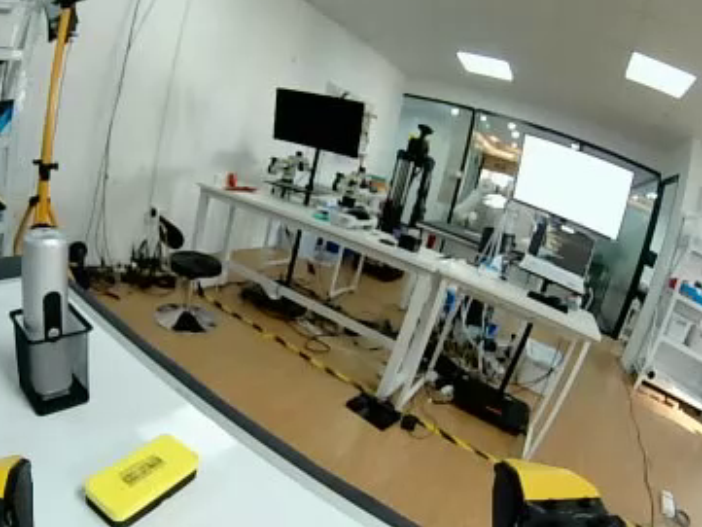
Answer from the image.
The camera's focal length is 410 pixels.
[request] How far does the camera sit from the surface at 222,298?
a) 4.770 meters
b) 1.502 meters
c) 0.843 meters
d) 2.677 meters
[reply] d
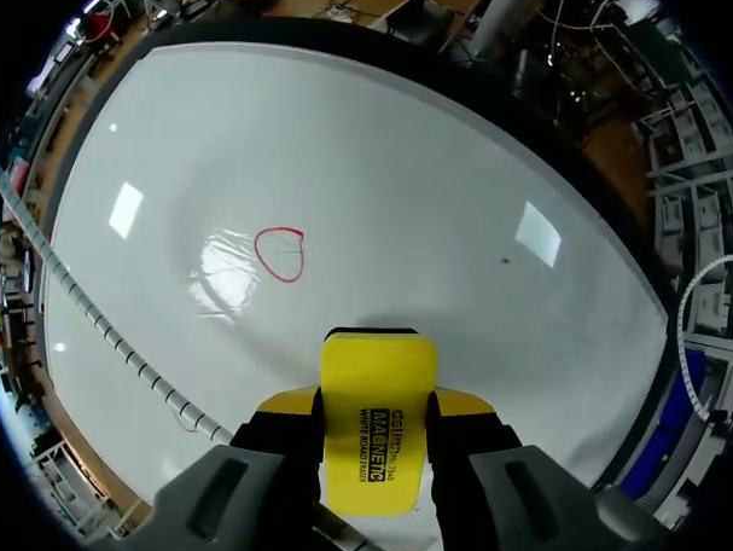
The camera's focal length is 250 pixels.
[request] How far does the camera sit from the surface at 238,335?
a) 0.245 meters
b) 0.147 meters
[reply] b
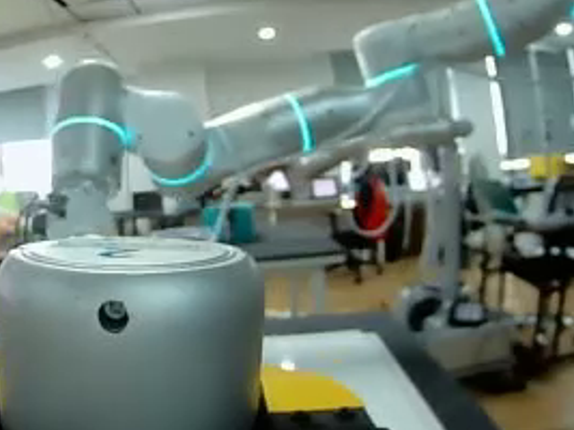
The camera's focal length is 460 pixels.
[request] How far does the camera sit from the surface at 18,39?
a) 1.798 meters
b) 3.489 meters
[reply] b
